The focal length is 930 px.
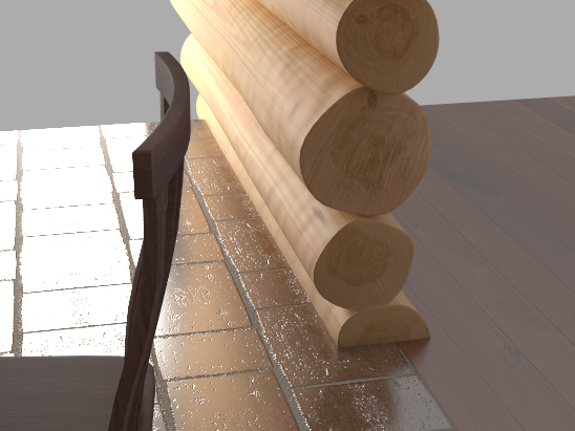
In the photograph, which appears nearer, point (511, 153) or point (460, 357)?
point (460, 357)

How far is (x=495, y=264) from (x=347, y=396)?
1143 mm

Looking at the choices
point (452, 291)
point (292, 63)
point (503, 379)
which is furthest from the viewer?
point (452, 291)

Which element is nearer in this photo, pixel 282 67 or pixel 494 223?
pixel 282 67

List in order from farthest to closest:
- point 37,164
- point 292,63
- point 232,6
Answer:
1. point 37,164
2. point 232,6
3. point 292,63

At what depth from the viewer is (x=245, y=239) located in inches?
153

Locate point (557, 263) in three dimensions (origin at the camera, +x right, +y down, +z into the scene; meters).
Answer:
(1.06, 0.19, 3.73)

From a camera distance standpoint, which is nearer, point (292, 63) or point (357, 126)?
point (357, 126)

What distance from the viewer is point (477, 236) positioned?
3.96 metres

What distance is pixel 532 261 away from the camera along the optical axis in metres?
3.74

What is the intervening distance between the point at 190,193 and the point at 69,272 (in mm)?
931

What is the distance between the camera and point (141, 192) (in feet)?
2.93

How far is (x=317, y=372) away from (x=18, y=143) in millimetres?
2697

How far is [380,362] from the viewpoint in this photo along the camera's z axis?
3.02 meters

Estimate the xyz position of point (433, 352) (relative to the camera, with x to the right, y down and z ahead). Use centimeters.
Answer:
(48, 45, 308)

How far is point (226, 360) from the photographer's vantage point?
300cm

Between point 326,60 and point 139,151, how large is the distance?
7.37ft

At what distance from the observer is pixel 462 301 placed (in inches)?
135

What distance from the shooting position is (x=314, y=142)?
2.79m

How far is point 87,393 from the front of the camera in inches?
51.7

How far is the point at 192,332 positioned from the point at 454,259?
1173 mm

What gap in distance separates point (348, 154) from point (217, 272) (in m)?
0.97

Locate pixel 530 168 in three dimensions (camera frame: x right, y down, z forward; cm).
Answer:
(121, -23, 474)
